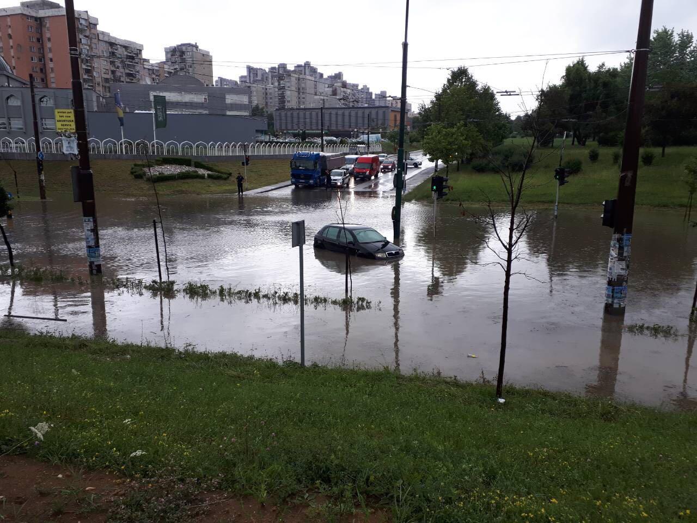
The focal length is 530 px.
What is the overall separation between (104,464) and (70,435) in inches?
25.5

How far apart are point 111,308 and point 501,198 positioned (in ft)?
92.6

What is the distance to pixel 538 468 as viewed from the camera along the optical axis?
16.3ft

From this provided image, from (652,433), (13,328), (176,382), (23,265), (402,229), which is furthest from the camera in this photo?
(402,229)

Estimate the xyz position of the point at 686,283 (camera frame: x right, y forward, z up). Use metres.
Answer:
(9.72, 15.19, -0.62)

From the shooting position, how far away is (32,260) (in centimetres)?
1805

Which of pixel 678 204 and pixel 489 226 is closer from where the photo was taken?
pixel 489 226

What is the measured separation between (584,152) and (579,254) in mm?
32703

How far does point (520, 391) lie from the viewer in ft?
26.0

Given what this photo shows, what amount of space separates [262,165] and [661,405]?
2059 inches

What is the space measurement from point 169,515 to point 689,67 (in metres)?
78.1

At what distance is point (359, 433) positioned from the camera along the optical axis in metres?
5.70

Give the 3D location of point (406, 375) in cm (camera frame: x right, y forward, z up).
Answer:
(96, 873, -187)

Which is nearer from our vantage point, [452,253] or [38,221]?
[452,253]

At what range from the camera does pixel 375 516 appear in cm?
419

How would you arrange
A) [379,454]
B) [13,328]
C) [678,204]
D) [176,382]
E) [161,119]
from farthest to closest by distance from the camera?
[161,119], [678,204], [13,328], [176,382], [379,454]

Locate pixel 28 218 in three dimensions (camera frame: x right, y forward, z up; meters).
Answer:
(-17.07, 28.16, 2.31)

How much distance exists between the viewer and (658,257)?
18547 millimetres

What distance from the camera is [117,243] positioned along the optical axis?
71.2 ft

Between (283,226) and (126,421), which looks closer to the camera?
(126,421)

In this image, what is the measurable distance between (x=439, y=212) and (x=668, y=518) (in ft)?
92.3

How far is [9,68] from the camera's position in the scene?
64750mm

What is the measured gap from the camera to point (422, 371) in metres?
9.00
